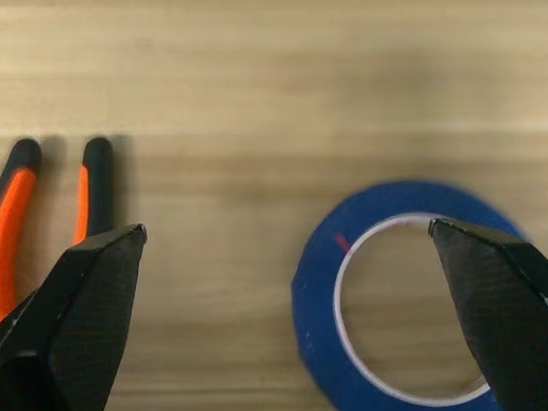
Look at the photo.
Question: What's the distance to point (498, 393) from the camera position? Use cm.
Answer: 8.0 cm.

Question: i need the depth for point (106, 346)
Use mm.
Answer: 76 mm.

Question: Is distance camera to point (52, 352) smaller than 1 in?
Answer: No.

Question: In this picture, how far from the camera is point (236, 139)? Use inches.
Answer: 7.6 in.

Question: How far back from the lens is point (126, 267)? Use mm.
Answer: 90 mm.

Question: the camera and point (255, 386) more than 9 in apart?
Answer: No.

